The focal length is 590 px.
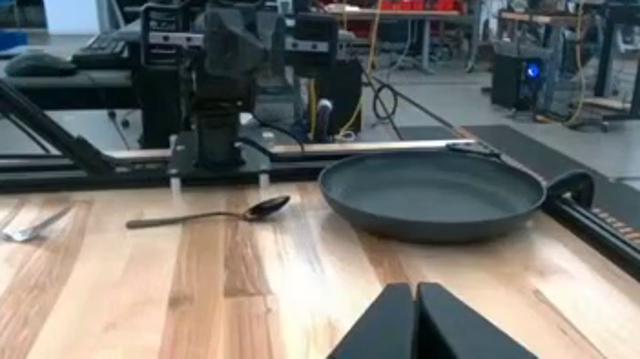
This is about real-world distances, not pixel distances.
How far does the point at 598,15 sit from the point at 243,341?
4346 mm

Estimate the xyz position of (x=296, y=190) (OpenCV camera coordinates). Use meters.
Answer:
(-0.026, 0.014, 0.705)

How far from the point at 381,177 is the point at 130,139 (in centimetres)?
63.8

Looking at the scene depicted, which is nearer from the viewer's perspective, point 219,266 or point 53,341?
point 53,341

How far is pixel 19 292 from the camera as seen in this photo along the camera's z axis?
1.591 feet

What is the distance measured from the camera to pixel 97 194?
699 millimetres

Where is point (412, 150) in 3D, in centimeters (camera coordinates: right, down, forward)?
(11.9, -3.6, 75.0)

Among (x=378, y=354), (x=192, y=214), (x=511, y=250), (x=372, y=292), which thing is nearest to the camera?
(x=378, y=354)

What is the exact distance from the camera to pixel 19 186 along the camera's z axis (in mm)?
699

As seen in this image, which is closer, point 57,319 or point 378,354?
point 378,354

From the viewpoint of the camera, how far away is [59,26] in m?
4.52

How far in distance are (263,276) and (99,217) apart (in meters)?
0.22

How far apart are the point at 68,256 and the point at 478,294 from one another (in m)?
0.36

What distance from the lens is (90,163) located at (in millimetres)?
721

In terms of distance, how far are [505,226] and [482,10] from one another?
4475 mm

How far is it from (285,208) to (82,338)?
0.919 feet

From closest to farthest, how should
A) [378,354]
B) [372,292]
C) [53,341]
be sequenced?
[378,354]
[53,341]
[372,292]

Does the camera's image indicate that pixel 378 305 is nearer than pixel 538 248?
Yes

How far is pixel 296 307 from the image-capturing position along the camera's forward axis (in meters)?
0.46

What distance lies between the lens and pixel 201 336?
423 mm

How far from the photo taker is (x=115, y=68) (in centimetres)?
115.9

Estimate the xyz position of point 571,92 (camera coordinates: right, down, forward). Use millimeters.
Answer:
(1849, -639, 4285)

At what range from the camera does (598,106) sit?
4258 mm
